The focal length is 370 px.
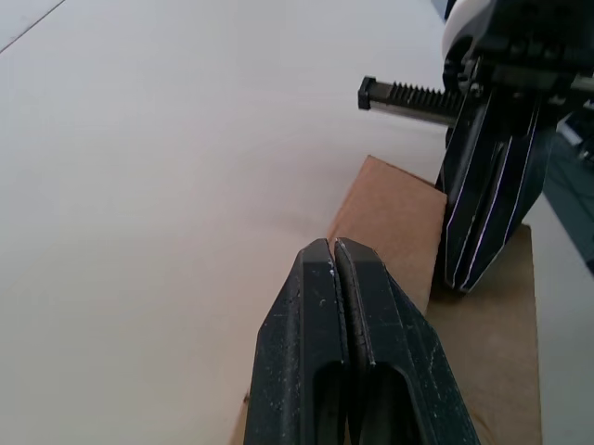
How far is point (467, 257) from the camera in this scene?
107 millimetres

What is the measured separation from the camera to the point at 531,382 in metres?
0.10

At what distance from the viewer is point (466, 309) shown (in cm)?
10.4

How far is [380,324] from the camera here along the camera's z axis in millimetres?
62

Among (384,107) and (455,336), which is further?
(384,107)

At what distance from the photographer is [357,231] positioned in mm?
110

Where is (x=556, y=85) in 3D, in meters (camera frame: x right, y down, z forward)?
(0.085, -0.045, 0.119)

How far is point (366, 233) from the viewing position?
109mm

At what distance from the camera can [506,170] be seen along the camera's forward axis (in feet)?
0.37

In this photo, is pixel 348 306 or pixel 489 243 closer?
pixel 348 306

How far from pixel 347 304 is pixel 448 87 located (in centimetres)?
11.6

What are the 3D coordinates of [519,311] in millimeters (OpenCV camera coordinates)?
(65, 26, 106)

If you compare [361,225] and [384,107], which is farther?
[384,107]

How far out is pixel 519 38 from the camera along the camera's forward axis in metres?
0.12

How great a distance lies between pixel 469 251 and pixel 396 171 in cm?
3.4

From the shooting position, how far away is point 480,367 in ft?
0.31

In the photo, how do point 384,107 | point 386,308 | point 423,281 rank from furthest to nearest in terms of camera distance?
point 384,107, point 423,281, point 386,308

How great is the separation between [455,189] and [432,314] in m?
0.04

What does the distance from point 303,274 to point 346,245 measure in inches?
0.74

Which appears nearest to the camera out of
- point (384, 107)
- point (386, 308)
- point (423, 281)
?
point (386, 308)

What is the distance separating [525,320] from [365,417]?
0.233 ft

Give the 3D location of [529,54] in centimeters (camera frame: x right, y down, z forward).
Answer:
(7.5, -5.4, 11.6)
